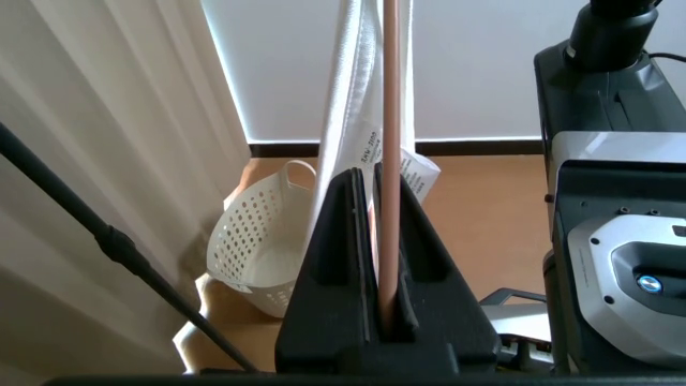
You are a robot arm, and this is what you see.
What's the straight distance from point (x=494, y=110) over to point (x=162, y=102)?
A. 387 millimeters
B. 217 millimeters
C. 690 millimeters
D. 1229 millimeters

D.

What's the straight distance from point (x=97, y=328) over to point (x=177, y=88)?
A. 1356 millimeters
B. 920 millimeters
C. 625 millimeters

C.

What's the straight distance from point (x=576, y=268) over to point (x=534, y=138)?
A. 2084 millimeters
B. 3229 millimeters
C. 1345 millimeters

C.

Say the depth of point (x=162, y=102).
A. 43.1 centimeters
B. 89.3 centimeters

B.

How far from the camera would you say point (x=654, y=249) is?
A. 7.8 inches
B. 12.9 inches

B.

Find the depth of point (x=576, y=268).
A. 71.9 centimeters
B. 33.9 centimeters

B.

